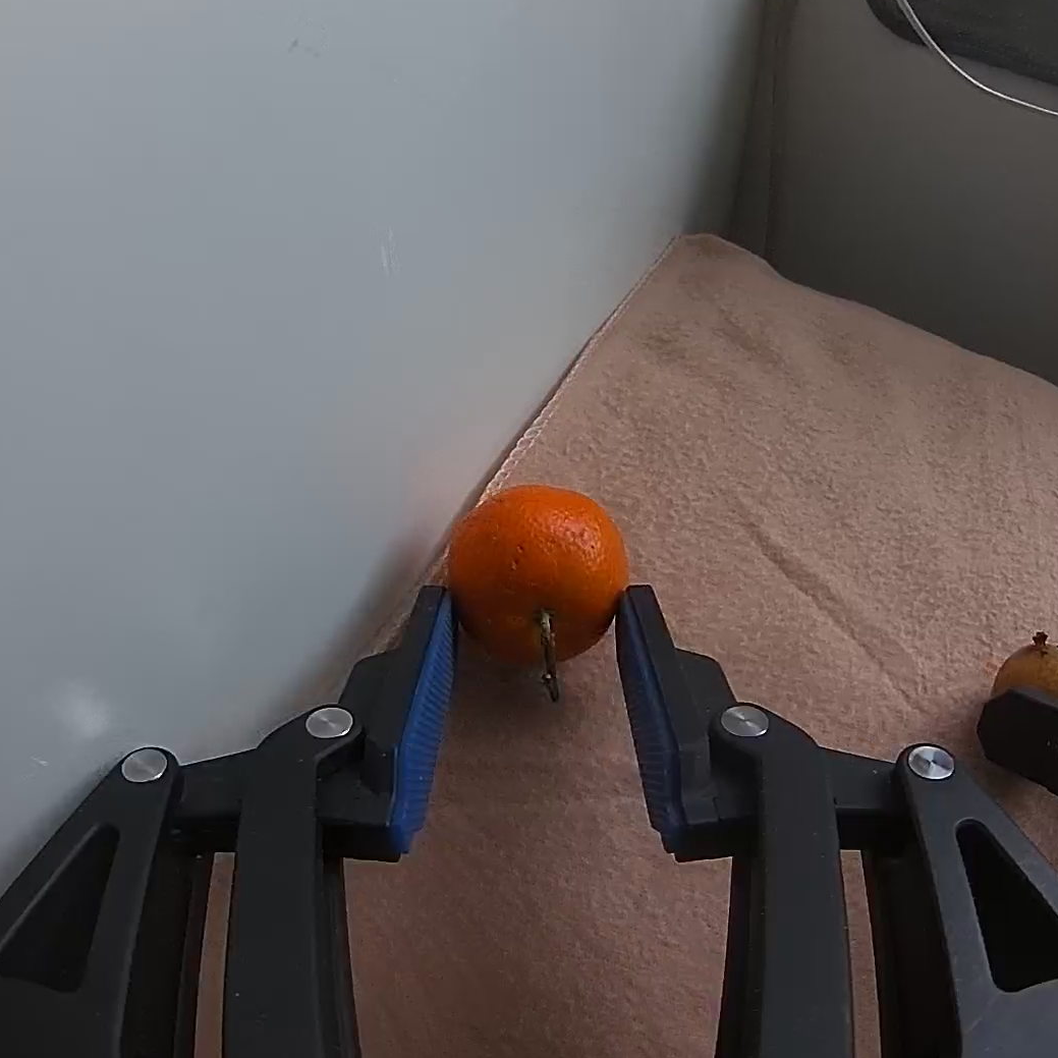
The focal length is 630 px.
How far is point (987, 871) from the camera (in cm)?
4.7
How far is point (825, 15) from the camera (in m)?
0.267
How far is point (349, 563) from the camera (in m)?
0.113
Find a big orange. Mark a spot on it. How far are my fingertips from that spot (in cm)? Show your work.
Where the fingertips would meet: at (535, 605), depth ≈ 13.1 cm
Big orange: at (535, 563), depth ≈ 11.3 cm
Ahead = object depth - fingertip depth = 11.3 - 13.1 = -1.8 cm
Right of the fingertips ≈ 0.0 cm
Down from the fingertips ≈ -1.3 cm
Distance = sqrt(ahead^2 + right^2 + down^2) = sqrt((-1.8)^2 + 0.0^2 + (-1.3)^2) = 2.2 cm
